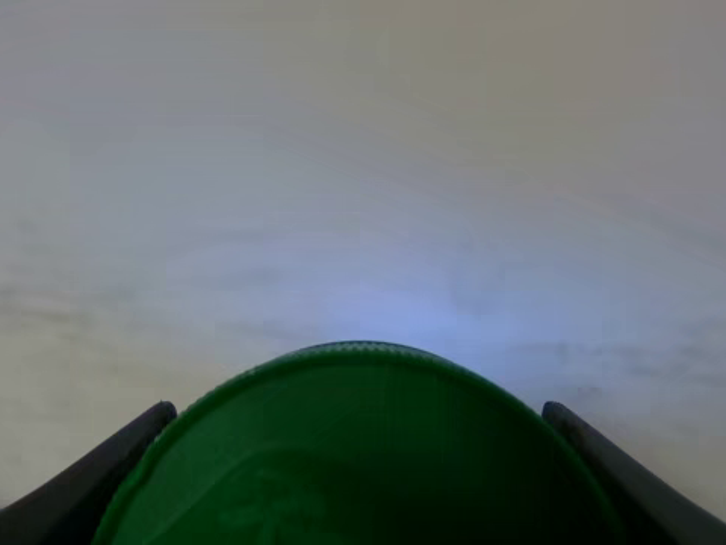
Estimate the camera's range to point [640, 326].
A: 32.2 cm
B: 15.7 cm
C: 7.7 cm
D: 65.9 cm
B: 15.7 cm
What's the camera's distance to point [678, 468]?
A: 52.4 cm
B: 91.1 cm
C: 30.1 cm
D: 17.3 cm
D: 17.3 cm
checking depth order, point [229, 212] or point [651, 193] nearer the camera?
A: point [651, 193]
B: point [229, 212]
A: point [651, 193]
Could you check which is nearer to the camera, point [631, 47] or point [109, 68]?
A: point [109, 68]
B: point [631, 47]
B: point [631, 47]
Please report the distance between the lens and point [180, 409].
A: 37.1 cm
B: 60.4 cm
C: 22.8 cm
C: 22.8 cm
